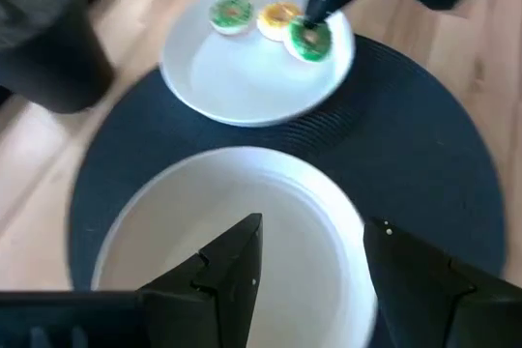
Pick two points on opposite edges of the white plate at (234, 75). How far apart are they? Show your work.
True span ≈ 18.5 cm
Edges: (161, 57), (346, 74)
Span in the image = sqrt((346 - 161)^2 + (74 - 57)^2) = 186 px
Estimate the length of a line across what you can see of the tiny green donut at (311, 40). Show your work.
True span ≈ 4.3 cm
Edges: (288, 34), (330, 45)
Span in the image = sqrt((330 - 288)^2 + (45 - 34)^2) = 43 px
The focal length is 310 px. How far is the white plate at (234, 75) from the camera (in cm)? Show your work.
Distance = focal length * true span / span in the image = 310 * 18.5 / 186 = 30.8 cm
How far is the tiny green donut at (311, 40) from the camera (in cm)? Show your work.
Distance = focal length * true span / span in the image = 310 * 4.3 / 43 = 31.0 cm
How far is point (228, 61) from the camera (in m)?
0.336
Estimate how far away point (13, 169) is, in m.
0.295
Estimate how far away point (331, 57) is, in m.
0.320
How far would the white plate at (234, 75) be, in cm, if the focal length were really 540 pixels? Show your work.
Distance = focal length * true span / span in the image = 540 * 18.5 / 186 = 53.7 cm
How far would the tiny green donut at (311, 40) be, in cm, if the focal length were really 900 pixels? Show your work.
Distance = focal length * true span / span in the image = 900 * 4.3 / 43 = 90.0 cm
